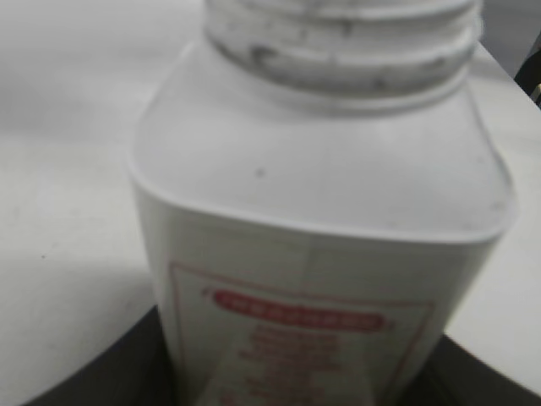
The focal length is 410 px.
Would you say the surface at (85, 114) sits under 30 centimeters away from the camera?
Yes.
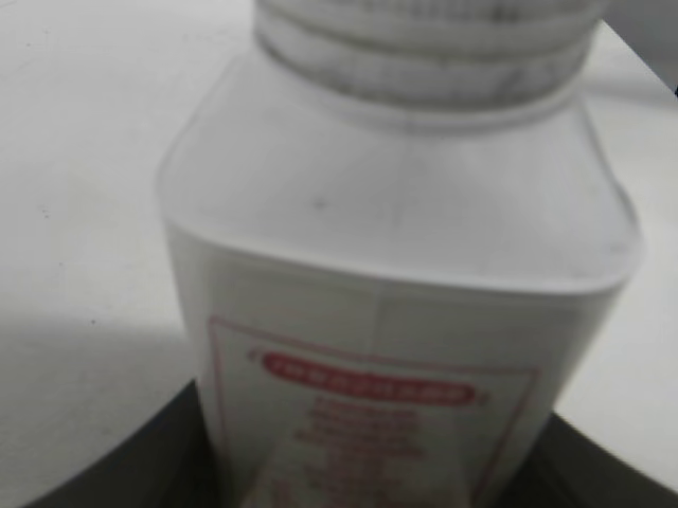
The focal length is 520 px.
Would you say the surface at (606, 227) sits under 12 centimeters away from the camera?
No.
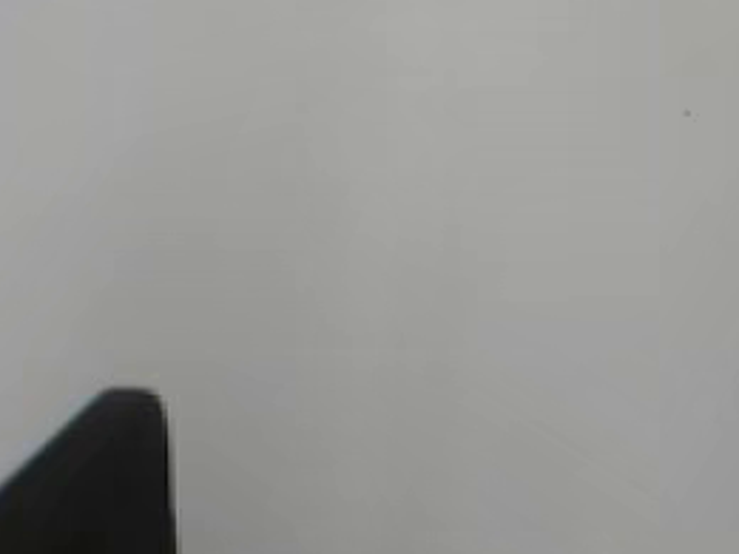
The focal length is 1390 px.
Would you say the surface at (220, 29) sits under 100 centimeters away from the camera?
Yes.
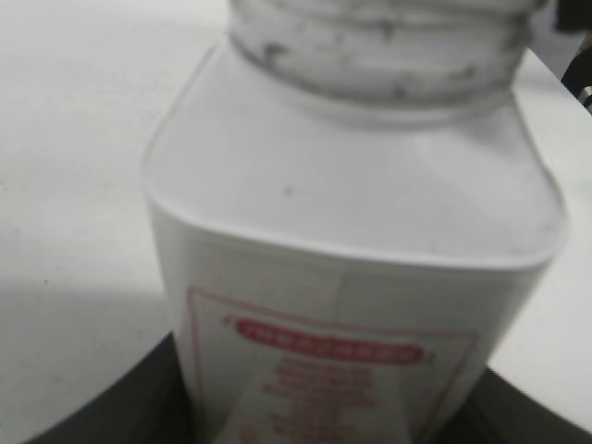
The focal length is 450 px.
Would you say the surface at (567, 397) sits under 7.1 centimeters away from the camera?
No.
